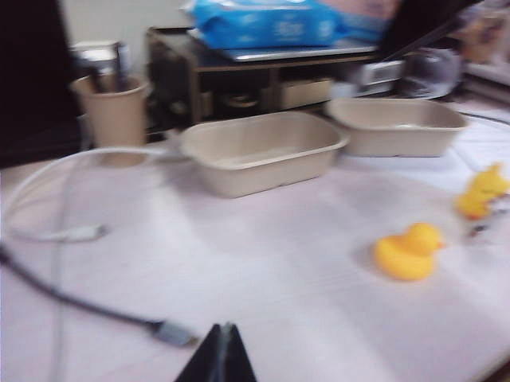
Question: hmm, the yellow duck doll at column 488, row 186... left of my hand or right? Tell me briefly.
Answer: Going by the photo, right.

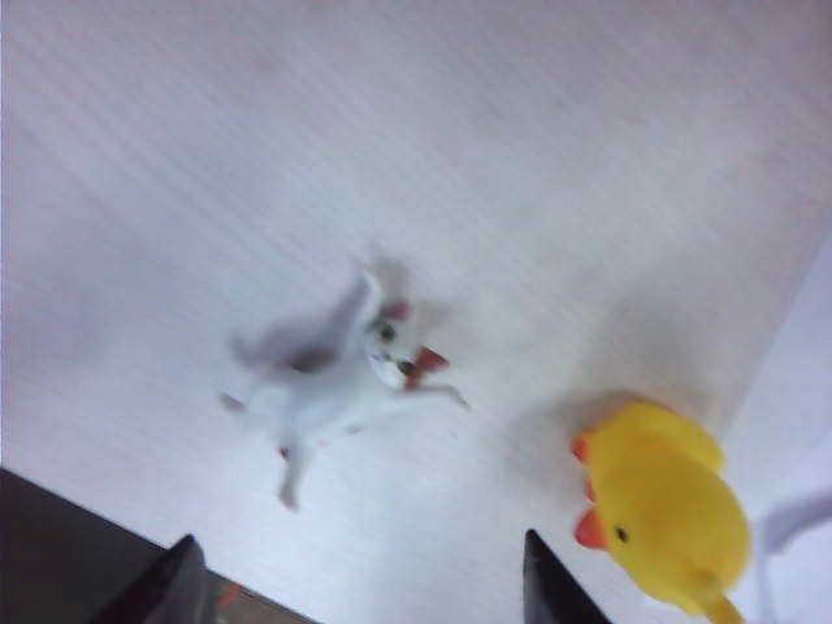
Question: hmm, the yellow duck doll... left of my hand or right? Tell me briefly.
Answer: Going by the photo, right.

